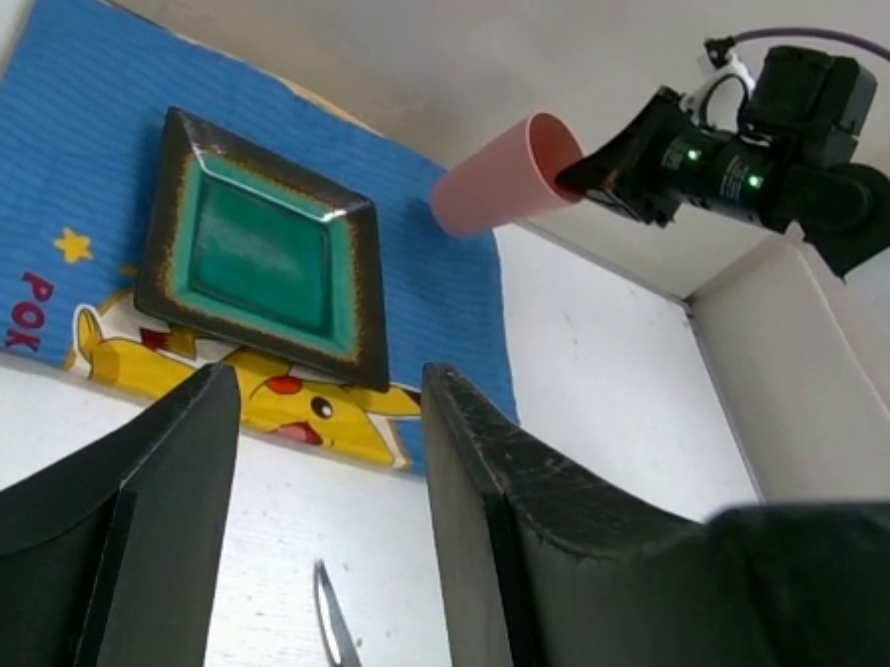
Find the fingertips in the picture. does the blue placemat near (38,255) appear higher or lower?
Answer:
higher
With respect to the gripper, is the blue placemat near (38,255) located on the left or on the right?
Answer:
left
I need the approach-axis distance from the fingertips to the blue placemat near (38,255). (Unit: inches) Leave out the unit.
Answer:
9.8
